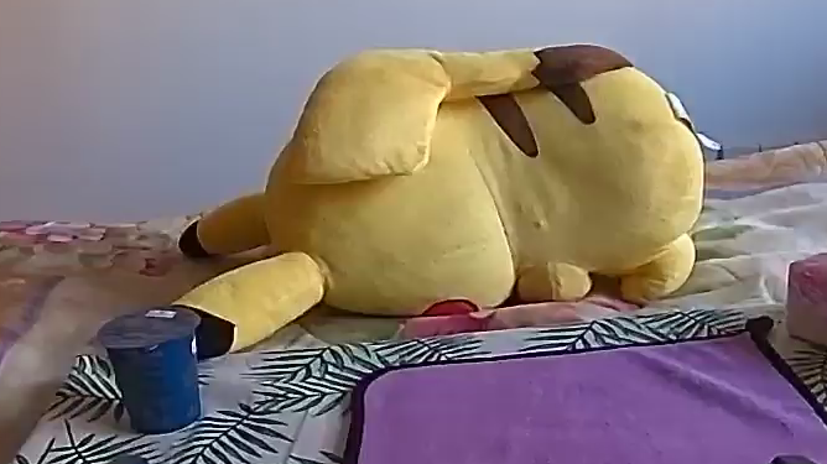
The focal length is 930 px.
(1) Name the wider object in real life: the blue cup or the yellow plush toy.
Solution: the yellow plush toy
(2) Moving the leaf-print cloth near x=259, y=421 horizontally to reach the yellow plush toy: right or left?
Solution: right
(3) As the image shows it, is the blue cup left or right of the yellow plush toy?
Solution: left
(4) Which way does the blue cup have to go in the picture to reach the yellow plush toy? Up or down?
Solution: up
(5) Starting from the yellow plush toy, which way in the image do you go to reach the leaf-print cloth near x=259, y=421: up or down?
Solution: down
